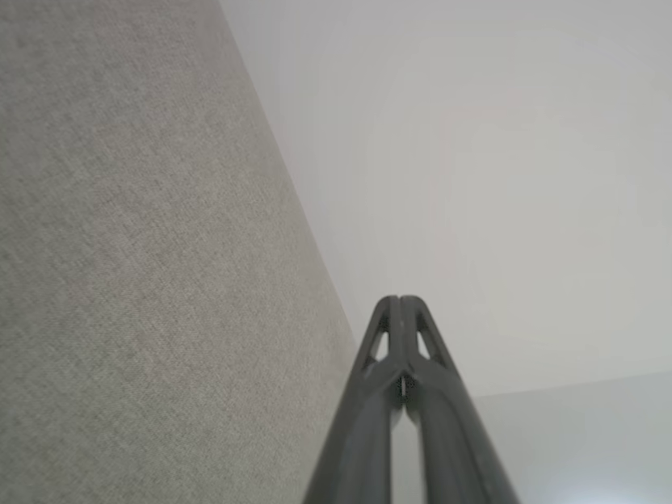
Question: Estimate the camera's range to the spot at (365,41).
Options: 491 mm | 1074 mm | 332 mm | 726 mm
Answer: 491 mm

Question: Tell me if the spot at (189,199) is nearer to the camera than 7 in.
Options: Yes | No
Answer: No

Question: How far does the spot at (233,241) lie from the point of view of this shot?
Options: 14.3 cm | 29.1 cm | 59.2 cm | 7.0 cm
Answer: 29.1 cm

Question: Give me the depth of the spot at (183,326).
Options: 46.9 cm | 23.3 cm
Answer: 23.3 cm

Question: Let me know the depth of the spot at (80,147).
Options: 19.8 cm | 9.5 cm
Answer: 19.8 cm

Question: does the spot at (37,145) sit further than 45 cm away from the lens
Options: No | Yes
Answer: No

